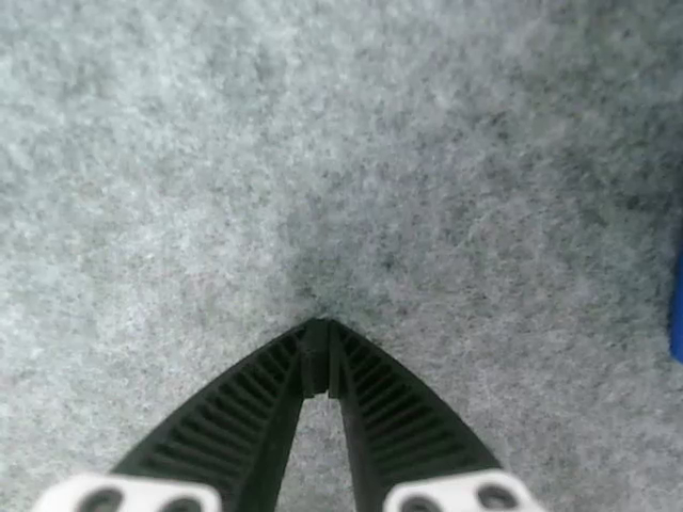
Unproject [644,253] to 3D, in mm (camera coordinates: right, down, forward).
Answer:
(68, -1, 113)

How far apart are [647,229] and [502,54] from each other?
5.3 cm

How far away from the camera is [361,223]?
0.359 ft

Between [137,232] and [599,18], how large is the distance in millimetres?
107

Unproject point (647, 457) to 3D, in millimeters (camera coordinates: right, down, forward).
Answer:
(80, 54, 130)

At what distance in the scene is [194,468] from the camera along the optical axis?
80 millimetres

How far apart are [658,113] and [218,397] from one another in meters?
0.109

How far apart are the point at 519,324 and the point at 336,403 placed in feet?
0.164

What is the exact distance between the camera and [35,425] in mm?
125

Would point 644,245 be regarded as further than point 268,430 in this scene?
Yes

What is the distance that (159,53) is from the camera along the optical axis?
0.318 ft

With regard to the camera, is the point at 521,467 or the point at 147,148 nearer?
the point at 147,148

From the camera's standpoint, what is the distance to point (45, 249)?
0.110m

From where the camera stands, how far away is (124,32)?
96 millimetres

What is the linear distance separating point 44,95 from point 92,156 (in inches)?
0.58

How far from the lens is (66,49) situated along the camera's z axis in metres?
0.096

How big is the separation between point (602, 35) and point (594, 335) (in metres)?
0.069

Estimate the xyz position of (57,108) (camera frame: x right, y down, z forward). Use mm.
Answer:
(-61, -31, 100)

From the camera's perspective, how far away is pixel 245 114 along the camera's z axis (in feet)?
0.332

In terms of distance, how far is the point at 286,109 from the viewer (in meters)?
0.101

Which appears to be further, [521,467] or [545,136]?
[521,467]
